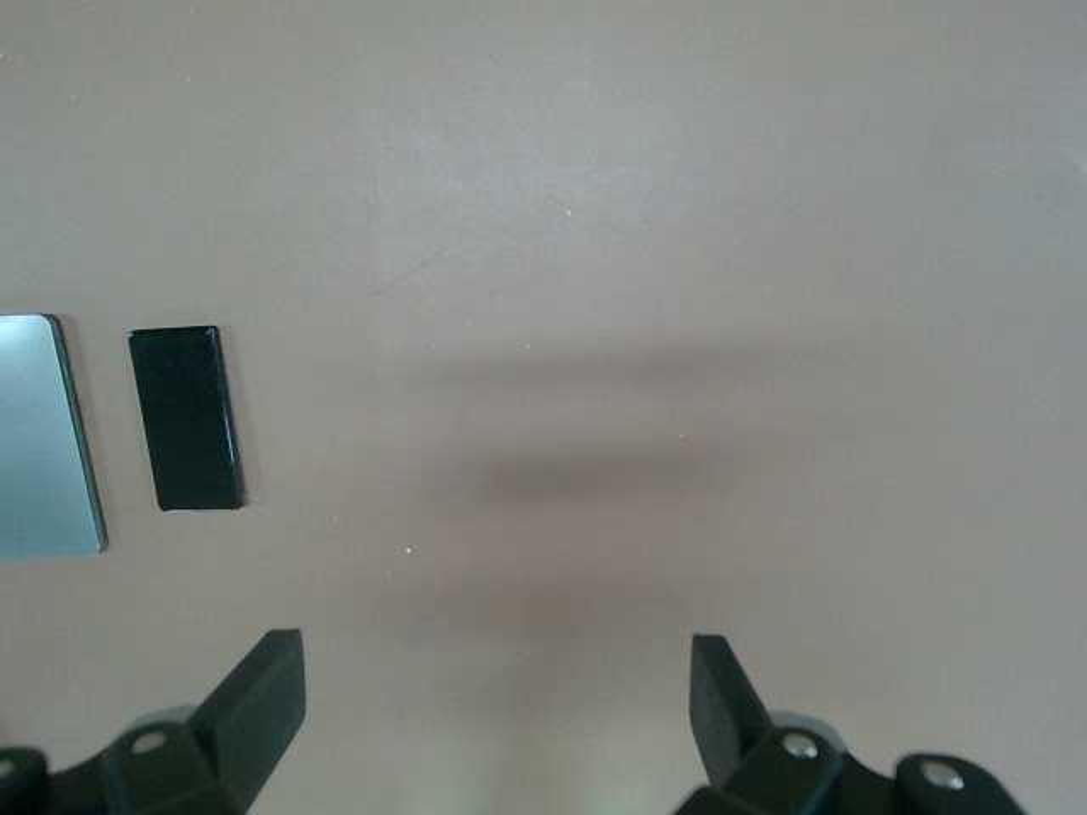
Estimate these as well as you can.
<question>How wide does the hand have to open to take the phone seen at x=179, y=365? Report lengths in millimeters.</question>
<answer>75</answer>
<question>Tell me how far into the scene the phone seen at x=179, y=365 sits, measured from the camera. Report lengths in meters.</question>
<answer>0.541</answer>
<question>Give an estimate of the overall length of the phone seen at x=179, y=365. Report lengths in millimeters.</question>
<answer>156</answer>
